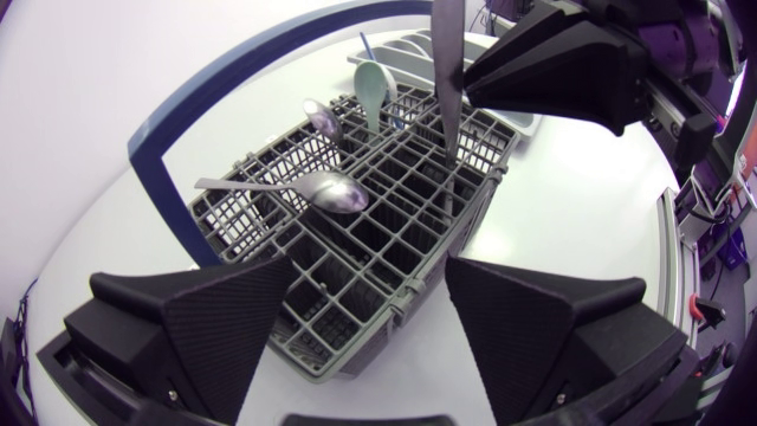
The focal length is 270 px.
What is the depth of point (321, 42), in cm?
69.6
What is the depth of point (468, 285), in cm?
8.4
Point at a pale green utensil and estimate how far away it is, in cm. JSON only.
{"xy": [371, 86], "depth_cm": 18.4}
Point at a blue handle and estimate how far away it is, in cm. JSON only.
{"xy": [251, 57], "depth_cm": 7.6}
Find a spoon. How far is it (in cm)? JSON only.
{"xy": [322, 117], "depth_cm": 16.2}
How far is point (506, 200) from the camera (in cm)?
29.1
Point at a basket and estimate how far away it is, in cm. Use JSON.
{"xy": [327, 333], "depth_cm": 20.7}
